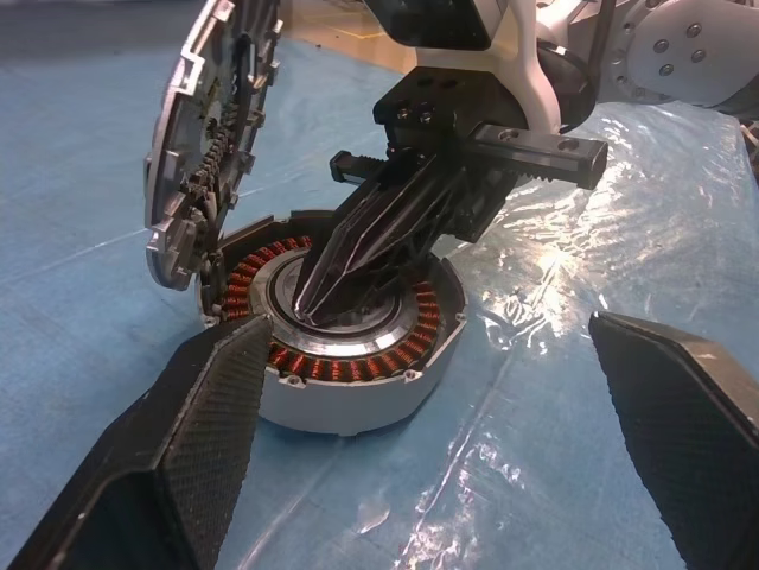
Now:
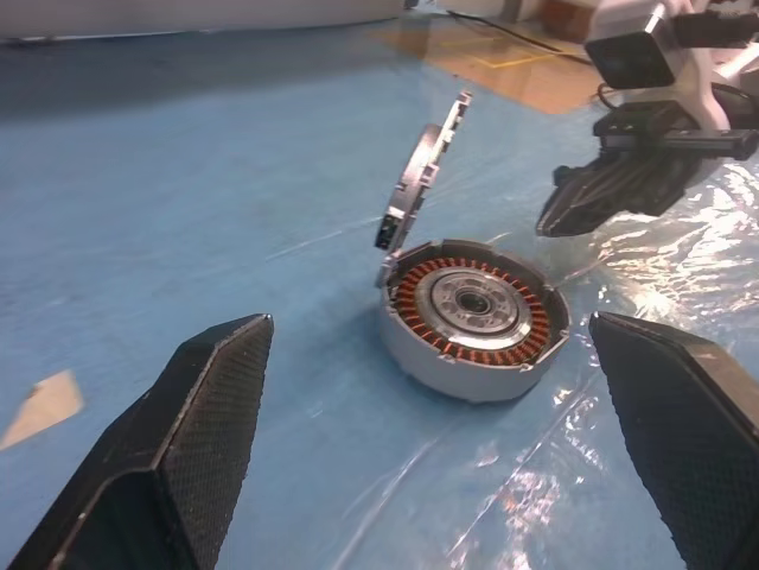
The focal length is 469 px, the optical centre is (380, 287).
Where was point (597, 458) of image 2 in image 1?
[526, 481]
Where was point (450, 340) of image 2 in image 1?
[302, 350]
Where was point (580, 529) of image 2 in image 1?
out of view
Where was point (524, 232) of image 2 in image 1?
hidden
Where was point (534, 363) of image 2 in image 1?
[423, 367]
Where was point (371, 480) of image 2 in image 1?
out of view
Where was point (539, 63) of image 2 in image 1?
hidden
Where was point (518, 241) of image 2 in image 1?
hidden
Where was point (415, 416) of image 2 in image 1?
[262, 472]
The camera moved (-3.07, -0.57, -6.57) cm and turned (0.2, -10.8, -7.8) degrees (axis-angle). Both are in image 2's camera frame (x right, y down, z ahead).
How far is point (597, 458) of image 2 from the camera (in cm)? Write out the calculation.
Same point in image 1: (526, 481)
Lens distortion: small
Without the rotation = (526, 481) rotated by (-0.2, 10.8, 7.8) degrees = (599, 524)
Shift in y = 524 - 458 = 66 px
Pixels from centre = 524 - 287 = 237 px
Depth = (focal length × move down - pixels from centre × move ahead) / shift = (469 × (-0.57) - 237 × (-6.57)) / 66 = (-267.33 - (-1557.09)) / 66 = 1289.76 / 66 = 19.5 cm
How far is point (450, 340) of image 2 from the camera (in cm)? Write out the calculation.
Same point in image 1: (302, 350)
Lens distortion: small
Without the rotation = (302, 350) rotated by (-0.2, 10.8, 7.8) degrees = (383, 346)
Shift in x = 383 - 450 = -67 px
Pixels from centre = 383 - 380 = 3 px
Depth = (focal length × move right - pixels from centre × move ahead) / shift = (469 × (-3.07) - 3 × (-6.57)) / (-67) = (-1439.83 - (-19.71)) / (-67) = -1420.12 / (-67) = 21.2 cm
